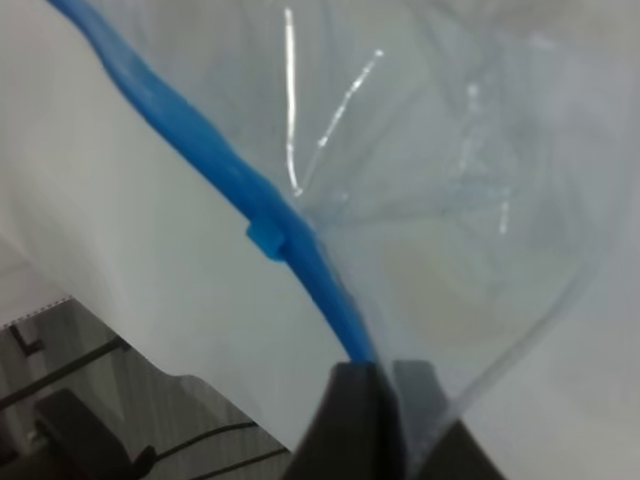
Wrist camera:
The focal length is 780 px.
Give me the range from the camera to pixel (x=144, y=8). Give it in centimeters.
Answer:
37
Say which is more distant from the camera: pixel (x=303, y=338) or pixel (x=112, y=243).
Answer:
pixel (x=112, y=243)
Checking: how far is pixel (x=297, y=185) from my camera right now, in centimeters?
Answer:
33
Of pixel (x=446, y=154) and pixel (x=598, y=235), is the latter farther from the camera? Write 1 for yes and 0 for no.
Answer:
0
